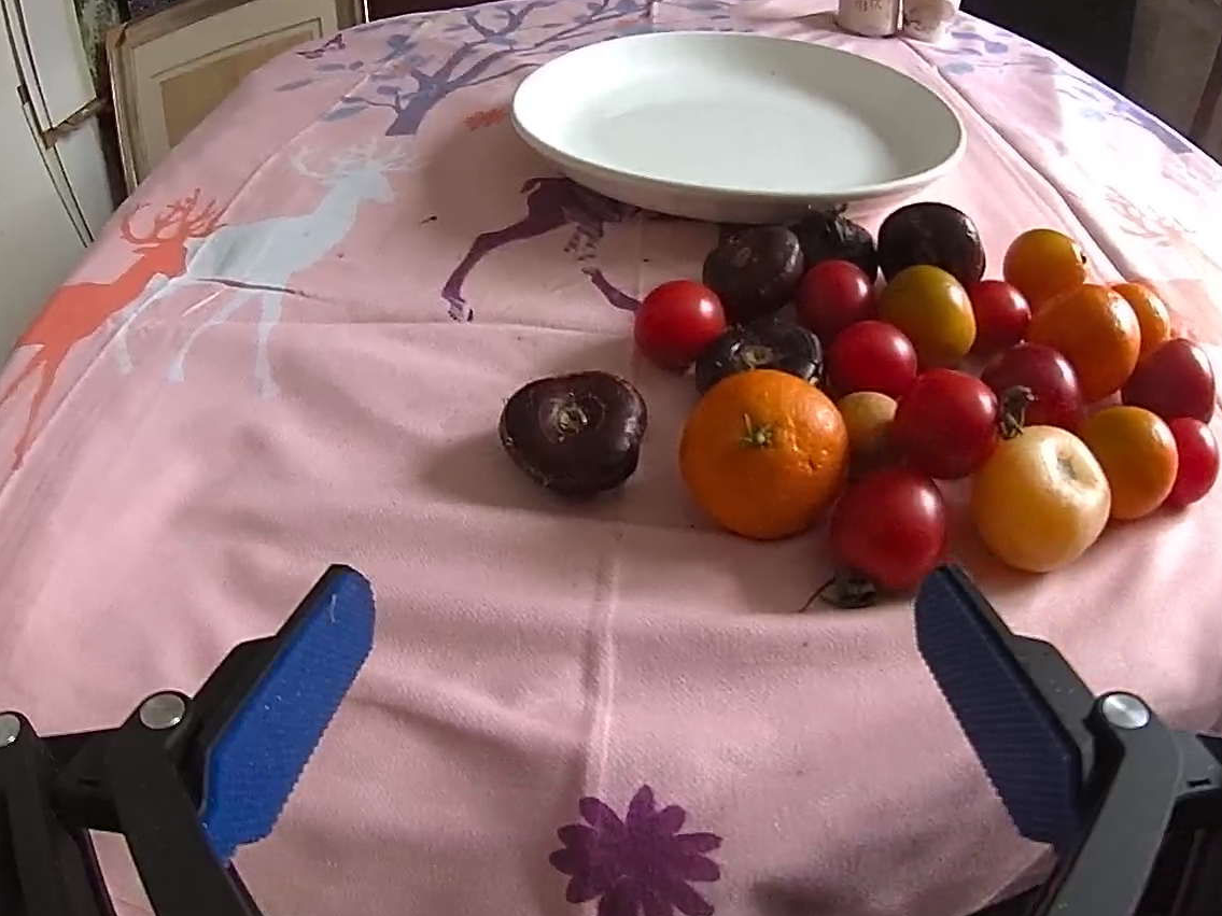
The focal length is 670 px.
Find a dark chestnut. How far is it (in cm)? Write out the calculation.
Pixel: (572, 430)
Edge pixels: (504, 447), (646, 424)
Size in pixels = √((646 − 504)² + (447 − 424)²) = 144 px
Physical size ≈ 4.3 cm
Depth = focal length × physical size / size in pixels = 670 × 4.3 / 144 = 20.0 cm
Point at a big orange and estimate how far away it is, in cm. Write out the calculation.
Pixel: (762, 459)
Edge pixels: (699, 401), (829, 505)
Size in pixels = √((829 − 699)² + (505 − 401)²) = 166 px
Physical size ≈ 4.4 cm
Depth = focal length × physical size / size in pixels = 670 × 4.4 / 166 = 17.8 cm
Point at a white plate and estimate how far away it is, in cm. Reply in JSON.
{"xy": [727, 128], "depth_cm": 38.2}
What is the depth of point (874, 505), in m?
0.159
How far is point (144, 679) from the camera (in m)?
0.139
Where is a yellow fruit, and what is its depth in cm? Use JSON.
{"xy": [924, 298], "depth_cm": 21.5}
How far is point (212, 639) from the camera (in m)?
0.153
